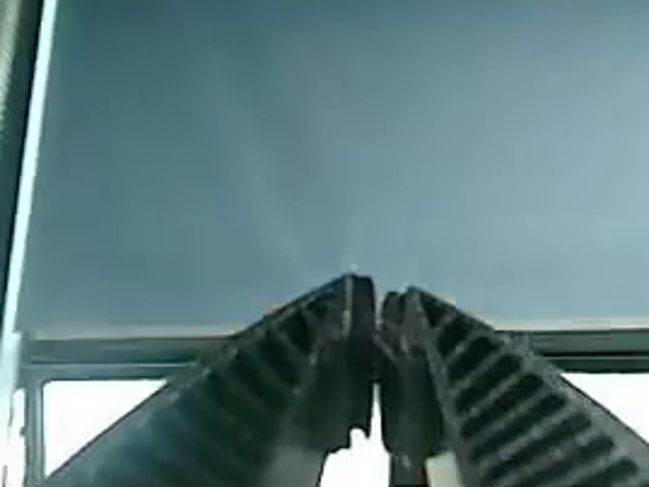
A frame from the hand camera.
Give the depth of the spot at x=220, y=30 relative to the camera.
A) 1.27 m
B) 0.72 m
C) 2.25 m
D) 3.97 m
C
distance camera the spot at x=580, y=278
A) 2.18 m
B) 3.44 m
A
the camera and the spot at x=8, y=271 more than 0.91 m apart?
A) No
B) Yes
B
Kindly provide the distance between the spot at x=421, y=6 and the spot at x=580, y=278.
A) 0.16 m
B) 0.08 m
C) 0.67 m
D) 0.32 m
C
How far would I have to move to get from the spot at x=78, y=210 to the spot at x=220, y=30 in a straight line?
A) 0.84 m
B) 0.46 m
B
